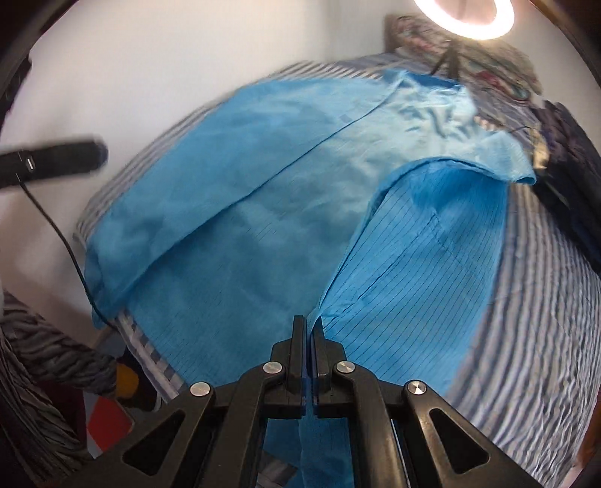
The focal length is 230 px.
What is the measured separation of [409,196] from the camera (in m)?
0.151

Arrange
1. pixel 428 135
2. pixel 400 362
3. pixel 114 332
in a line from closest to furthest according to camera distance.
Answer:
pixel 400 362 < pixel 114 332 < pixel 428 135

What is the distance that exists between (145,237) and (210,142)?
0.158 meters

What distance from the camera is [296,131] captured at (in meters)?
0.274

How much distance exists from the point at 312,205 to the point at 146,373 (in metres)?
0.210

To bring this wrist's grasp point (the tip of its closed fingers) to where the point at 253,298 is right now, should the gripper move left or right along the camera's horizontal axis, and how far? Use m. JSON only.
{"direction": "left", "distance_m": 0.037}

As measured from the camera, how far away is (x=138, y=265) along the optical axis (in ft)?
0.622

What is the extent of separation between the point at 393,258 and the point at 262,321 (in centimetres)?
10.4

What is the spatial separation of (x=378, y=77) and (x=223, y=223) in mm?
525

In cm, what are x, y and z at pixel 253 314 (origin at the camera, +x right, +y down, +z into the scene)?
(-3.5, 4.1, 16.5)

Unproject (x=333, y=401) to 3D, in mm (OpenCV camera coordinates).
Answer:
(10, 46, 64)

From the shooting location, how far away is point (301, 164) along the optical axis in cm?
24.0

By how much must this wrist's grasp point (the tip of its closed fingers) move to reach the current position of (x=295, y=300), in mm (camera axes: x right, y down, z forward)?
(-5, -6, 39)

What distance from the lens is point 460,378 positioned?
0.425 ft

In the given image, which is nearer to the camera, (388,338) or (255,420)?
(255,420)

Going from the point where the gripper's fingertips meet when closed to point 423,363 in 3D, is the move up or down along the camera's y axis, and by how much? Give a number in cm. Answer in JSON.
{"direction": "down", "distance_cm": 3.4}

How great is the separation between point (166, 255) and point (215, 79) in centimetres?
45.4

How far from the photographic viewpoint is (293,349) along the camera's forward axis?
0.285 ft

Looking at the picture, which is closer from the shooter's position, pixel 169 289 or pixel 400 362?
pixel 400 362

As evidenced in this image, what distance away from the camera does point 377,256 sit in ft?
0.473

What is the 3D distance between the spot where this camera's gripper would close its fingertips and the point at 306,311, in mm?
35

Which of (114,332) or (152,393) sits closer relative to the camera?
(152,393)

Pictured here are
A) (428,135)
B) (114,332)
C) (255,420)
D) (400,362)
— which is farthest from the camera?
(428,135)

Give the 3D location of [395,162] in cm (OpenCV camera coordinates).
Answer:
(11.0, -11.2, 23.7)

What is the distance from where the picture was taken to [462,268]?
157 millimetres

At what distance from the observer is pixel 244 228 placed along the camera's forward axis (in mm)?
202

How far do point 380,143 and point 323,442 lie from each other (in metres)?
0.314
